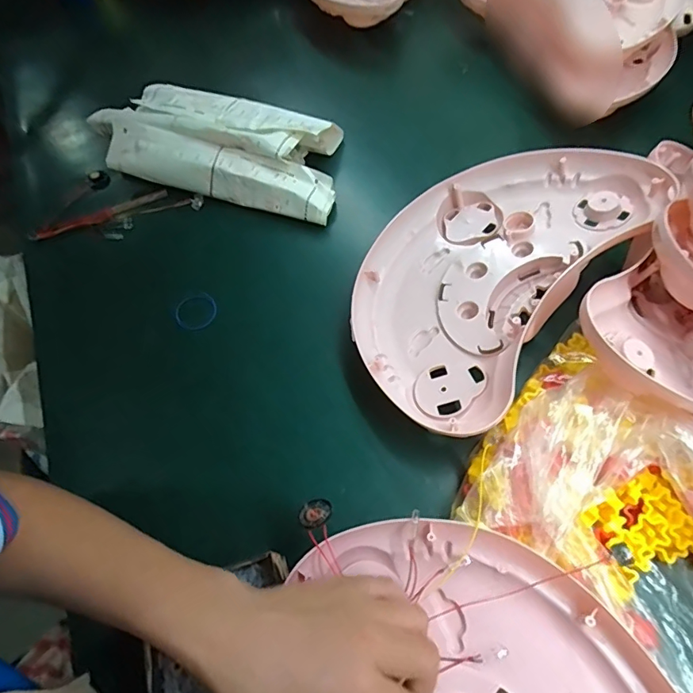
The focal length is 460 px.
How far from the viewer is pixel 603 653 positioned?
12.11 inches

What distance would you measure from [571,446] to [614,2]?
25.71 inches

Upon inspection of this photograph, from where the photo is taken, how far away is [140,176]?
60.3 centimetres

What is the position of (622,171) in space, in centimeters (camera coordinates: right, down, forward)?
(28.0, -17.8, 47.0)

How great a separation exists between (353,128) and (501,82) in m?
0.234

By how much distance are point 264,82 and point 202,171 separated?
0.334 m

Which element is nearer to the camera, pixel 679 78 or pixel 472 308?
pixel 472 308

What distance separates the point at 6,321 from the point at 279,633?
0.628 metres

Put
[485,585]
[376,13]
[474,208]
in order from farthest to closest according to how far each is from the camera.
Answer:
[376,13]
[474,208]
[485,585]

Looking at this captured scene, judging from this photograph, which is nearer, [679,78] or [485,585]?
[485,585]

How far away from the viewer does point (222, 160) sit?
0.563 m

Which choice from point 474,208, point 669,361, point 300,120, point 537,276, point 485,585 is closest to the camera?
point 485,585

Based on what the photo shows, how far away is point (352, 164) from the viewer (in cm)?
63.8

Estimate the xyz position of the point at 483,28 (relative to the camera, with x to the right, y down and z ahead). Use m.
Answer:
(0.211, -0.491, 0.714)

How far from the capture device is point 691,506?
362mm

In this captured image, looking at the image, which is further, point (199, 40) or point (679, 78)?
point (199, 40)

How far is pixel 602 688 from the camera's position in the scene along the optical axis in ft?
1.000

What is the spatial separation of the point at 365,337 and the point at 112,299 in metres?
0.311

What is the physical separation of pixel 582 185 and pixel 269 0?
2.165 ft

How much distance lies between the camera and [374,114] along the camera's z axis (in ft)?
2.297

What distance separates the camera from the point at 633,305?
42.1cm

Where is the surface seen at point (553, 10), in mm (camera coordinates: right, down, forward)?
(297, -482, 665)

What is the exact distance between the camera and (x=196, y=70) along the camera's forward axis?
0.858 metres
